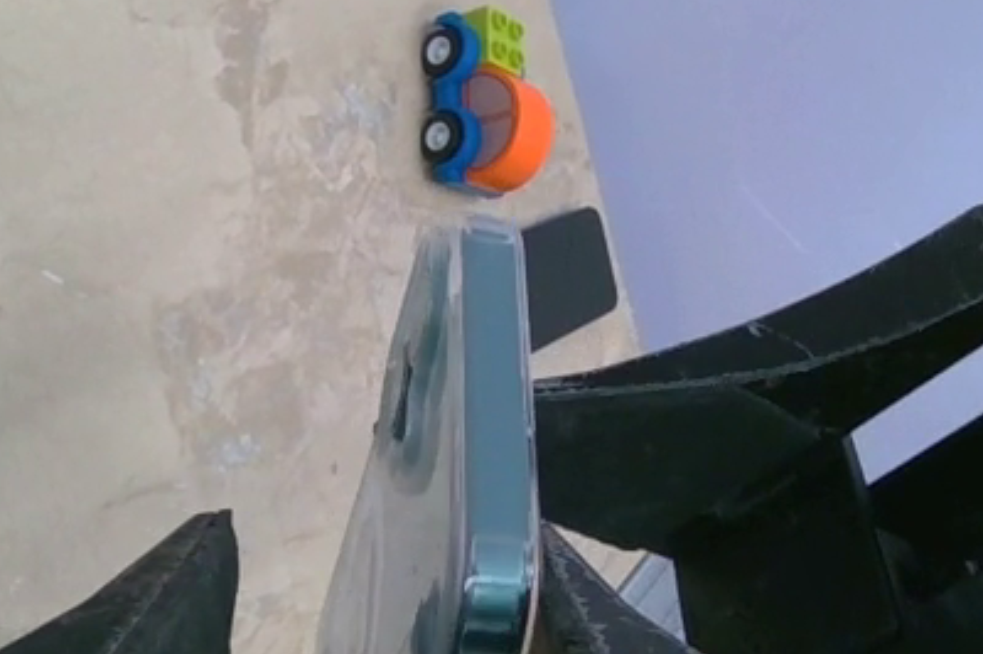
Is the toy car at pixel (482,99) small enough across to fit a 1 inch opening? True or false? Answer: false
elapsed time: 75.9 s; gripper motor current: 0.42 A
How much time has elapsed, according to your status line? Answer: 75.9 s
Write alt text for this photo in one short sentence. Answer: A robot's wrist view of black gripper fingers near a clear-edged, teal-sided object, with a colourful toy car on a worn beige surface.
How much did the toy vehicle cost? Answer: Can't tell from the photo.
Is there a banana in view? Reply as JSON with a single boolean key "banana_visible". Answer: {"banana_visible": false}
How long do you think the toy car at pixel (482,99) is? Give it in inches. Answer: 4.0 inches
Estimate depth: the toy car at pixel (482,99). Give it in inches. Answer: 22.1 inches
